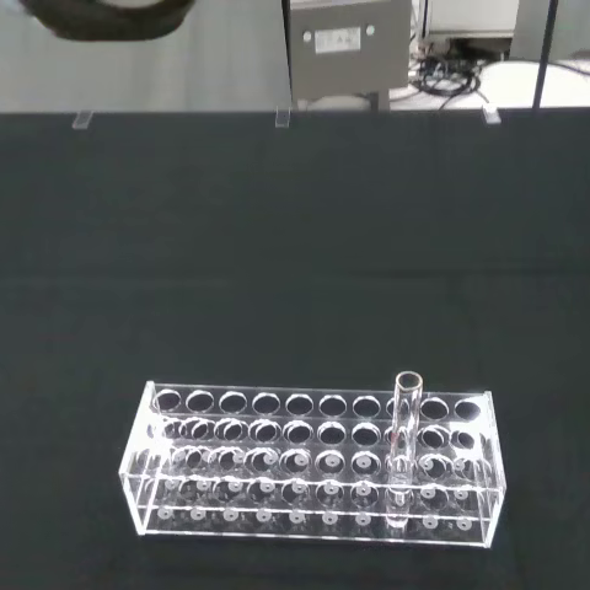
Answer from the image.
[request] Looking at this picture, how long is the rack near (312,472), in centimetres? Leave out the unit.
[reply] 24.7
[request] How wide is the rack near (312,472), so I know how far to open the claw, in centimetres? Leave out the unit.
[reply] 10.4
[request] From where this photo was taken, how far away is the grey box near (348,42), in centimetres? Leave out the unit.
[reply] 189.8
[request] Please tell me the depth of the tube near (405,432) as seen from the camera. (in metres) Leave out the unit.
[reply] 0.474
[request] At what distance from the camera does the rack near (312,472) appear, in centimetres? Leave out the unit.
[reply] 50.7
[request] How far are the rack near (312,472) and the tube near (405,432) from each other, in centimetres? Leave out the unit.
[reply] 7.4
